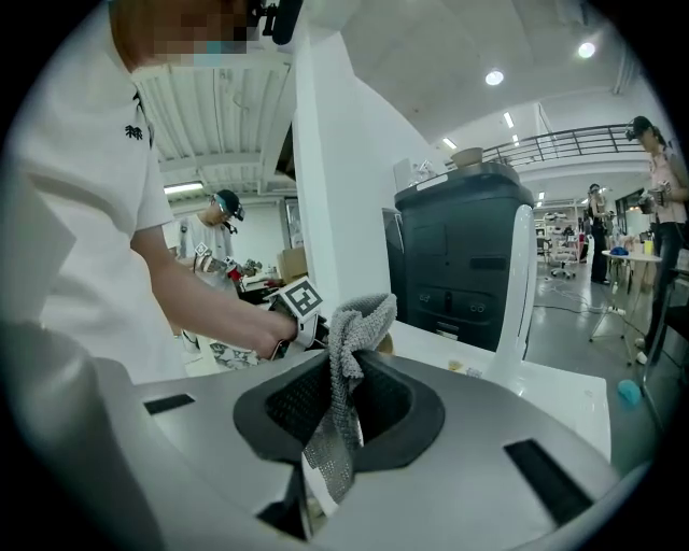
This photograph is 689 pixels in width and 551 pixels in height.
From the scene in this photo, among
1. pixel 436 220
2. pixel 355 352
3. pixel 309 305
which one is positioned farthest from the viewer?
pixel 436 220

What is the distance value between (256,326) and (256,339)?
2.0cm

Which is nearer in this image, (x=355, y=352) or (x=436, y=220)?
(x=355, y=352)

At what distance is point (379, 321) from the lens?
0.10 m

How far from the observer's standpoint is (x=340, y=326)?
102mm

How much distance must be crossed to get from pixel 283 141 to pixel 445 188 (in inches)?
84.20

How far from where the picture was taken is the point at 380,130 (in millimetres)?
1747

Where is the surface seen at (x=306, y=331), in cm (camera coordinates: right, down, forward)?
(-6.0, 9.3, 25.0)

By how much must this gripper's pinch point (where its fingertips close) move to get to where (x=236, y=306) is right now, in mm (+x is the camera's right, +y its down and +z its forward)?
(-159, -3, 118)

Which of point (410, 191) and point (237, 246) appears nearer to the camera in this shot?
point (410, 191)

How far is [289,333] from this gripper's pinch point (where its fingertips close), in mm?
165

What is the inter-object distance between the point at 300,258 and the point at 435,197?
1.29 m

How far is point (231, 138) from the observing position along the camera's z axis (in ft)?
5.04

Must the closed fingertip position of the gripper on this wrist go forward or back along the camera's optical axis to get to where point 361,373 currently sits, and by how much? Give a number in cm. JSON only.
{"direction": "back", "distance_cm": 2.3}

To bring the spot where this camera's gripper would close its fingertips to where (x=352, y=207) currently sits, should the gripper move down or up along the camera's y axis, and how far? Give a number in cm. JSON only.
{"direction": "up", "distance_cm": 28.9}

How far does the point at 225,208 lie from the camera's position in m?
0.93

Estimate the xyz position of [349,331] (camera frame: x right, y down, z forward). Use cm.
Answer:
(0.3, 3.6, 9.9)

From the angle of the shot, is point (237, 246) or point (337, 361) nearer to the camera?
point (337, 361)

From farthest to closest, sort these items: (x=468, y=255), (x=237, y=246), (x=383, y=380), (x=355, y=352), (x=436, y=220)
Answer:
(x=237, y=246) > (x=436, y=220) > (x=468, y=255) > (x=355, y=352) > (x=383, y=380)

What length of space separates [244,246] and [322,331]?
3229 mm

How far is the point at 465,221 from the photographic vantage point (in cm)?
48.6

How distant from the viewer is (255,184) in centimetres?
283.4

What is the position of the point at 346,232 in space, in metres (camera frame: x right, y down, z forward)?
(0.008, -0.139, 0.546)

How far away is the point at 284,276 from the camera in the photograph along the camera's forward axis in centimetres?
161.2

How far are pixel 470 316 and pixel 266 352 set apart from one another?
26.00 inches

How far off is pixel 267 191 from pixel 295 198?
4.416ft

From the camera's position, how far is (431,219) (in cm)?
60.0
